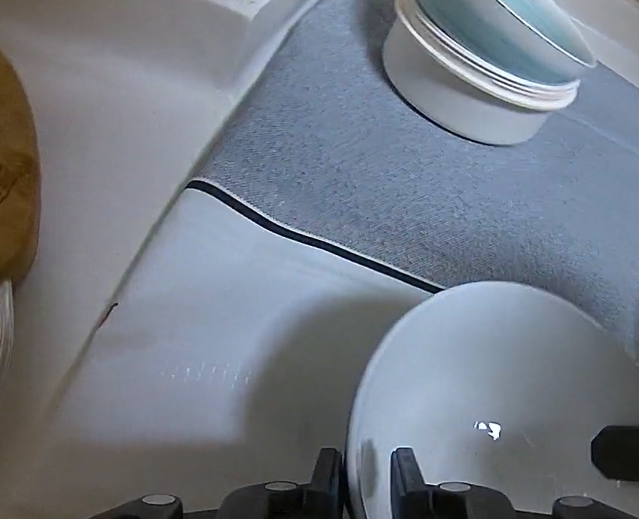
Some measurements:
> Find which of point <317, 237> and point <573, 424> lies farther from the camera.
Point <317, 237>, by depth.
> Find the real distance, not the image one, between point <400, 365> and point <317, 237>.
The distance is about 7.6 cm.
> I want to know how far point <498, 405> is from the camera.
The depth is 18.4 cm.
